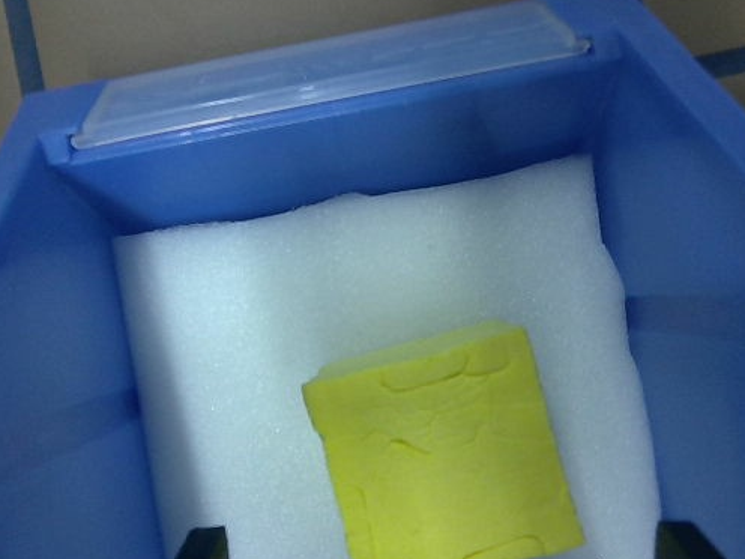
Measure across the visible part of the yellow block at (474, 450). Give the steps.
Real size ≈ 5.9 cm
Edges: (333, 489), (552, 429)
Size in pixels = √((552 − 333)² + (489 − 429)²) = 227 px
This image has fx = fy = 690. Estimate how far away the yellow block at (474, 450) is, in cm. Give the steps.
Depth = focal length × real size ÷ size in pixels = 690 × 5.9 ÷ 227 = 17.9 cm
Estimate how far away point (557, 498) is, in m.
0.180
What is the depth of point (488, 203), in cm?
24.1
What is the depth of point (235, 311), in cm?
24.2
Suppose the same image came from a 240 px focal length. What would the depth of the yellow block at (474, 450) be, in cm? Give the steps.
Depth = focal length × real size ÷ size in pixels = 240 × 5.9 ÷ 227 = 6.2 cm
